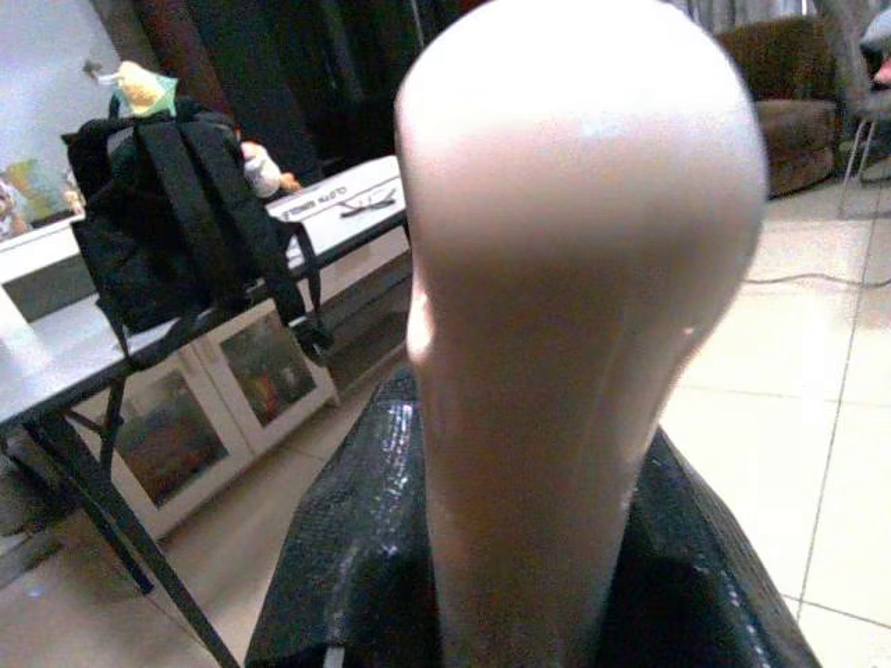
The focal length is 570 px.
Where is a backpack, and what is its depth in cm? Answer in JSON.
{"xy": [177, 240], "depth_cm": 78.6}
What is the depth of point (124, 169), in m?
0.721
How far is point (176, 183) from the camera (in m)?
0.718
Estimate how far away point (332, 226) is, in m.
1.128
